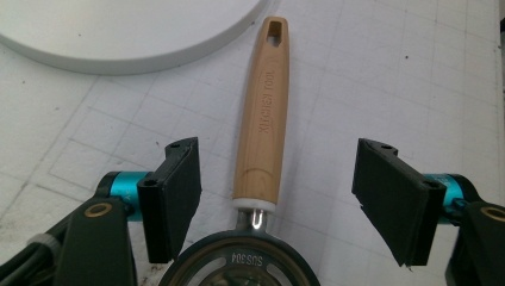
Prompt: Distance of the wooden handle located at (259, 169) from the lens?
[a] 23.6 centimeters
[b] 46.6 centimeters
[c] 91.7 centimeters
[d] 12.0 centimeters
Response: [d] 12.0 centimeters

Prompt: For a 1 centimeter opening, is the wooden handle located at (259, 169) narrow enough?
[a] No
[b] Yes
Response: [a] No

